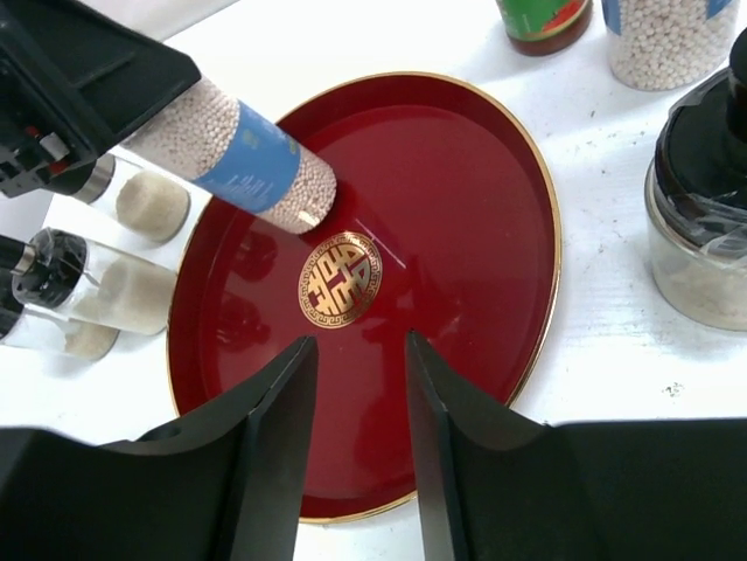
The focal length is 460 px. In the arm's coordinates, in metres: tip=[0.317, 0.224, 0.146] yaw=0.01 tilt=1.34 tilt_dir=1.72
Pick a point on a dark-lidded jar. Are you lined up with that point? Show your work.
Dark-lidded jar: at (540, 26)
Where the gripper would land if lowered vertically: (487, 401)
Offset right in the image ≈ 0.070 m
Offset up in the image ≈ 0.210 m
Image right, in the arm's axes = (cos(yaw), sin(yaw)) = (cos(0.01), sin(0.01)) = (1.000, 0.010)
Image up, in the arm's axes = (-sin(yaw), cos(yaw)) = (-0.010, 1.000)
Move = offset right × image right + offset up × image up = 0.070 × (1.000, 0.010) + 0.210 × (-0.010, 1.000) = (0.068, 0.211) m
Target = tip + move = (0.317, 0.224) + (0.068, 0.211) = (0.385, 0.435) m
Length of the move = √(0.068² + 0.211²) = 0.222 m
Lined up (within 0.02 m)? 0.222 ≥ 0.02, so no
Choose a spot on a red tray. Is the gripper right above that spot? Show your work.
Red tray: at (437, 242)
Where the gripper would land if lowered vertically: (487, 401)
Offset right in the image ≈ -0.018 m
Offset up in the image ≈ 0.100 m
Image right, in the arm's axes = (cos(yaw), sin(yaw)) = (cos(0.01), sin(0.01)) = (1.000, 0.010)
Image up, in the arm's axes = (-sin(yaw), cos(yaw)) = (-0.010, 1.000)
Move = offset right × image right + offset up × image up = -0.018 × (1.000, 0.010) + 0.100 × (-0.010, 1.000) = (-0.019, 0.100) m
Target = tip + move = (0.317, 0.224) + (-0.019, 0.100) = (0.298, 0.324) m
Length of the move = √((-0.019)² + 0.100²) = 0.102 m
Lined up (within 0.02 m)? 0.102 ≥ 0.02, so no
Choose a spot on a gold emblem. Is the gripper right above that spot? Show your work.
Gold emblem: at (341, 275)
Where the gripper would land if lowered vertically: (487, 401)
Offset right in the image ≈ -0.091 m
Offset up in the image ≈ 0.096 m
Image right, in the arm's axes = (cos(yaw), sin(yaw)) = (cos(0.01), sin(0.01)) = (1.000, 0.010)
Image up, in the arm's axes = (-sin(yaw), cos(yaw)) = (-0.010, 1.000)
Move = offset right × image right + offset up × image up = -0.091 × (1.000, 0.010) + 0.096 × (-0.010, 1.000) = (-0.092, 0.095) m
Target = tip + move = (0.317, 0.224) + (-0.092, 0.095) = (0.225, 0.319) m
Length of the move = √((-0.092)² + 0.095²) = 0.132 m
Lined up (within 0.02 m)? 0.132 ≥ 0.02, so no
